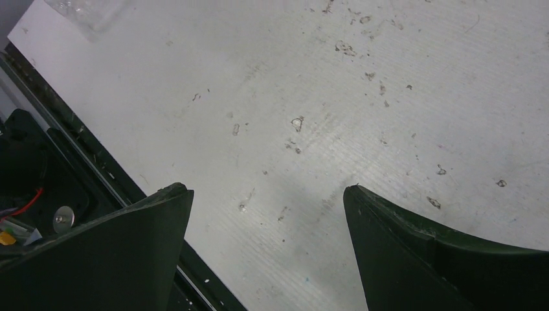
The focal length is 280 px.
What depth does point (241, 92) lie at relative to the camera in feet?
0.899

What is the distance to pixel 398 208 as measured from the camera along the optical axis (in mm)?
106

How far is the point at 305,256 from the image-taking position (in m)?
0.221

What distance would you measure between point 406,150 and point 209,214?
0.175 meters

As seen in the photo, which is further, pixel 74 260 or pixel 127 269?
pixel 127 269

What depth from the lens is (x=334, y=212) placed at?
0.727 ft

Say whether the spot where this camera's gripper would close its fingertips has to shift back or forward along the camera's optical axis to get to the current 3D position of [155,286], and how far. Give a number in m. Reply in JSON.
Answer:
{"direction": "back", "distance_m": 0.044}

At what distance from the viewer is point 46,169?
317mm

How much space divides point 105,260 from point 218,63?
25.0 centimetres

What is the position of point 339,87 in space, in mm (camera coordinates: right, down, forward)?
(58, -58, 243)

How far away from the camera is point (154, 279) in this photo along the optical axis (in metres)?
0.104

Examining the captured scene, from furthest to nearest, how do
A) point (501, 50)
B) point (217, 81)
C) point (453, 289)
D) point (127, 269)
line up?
point (217, 81) > point (501, 50) > point (127, 269) > point (453, 289)

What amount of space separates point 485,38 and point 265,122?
0.187 meters

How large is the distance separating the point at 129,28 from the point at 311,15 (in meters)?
0.230

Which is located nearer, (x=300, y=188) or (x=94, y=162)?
(x=300, y=188)

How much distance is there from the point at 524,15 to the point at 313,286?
260mm

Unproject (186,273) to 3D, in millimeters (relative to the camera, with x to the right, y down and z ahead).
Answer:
(-78, 107, 253)

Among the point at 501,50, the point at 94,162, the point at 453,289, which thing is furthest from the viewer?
the point at 94,162

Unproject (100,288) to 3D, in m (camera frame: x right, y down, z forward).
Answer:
(-0.044, 0.034, 0.071)

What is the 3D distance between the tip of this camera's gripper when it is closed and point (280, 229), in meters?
0.093

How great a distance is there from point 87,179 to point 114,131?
62mm

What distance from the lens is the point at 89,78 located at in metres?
0.350

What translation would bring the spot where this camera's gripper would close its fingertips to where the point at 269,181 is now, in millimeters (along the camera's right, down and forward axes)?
(1, 4, 95)

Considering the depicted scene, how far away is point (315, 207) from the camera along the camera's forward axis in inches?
8.93

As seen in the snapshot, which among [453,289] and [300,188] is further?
[300,188]

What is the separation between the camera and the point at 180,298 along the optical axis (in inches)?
9.65

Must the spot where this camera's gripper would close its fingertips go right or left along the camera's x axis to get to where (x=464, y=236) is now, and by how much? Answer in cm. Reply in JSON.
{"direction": "right", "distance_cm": 5.9}
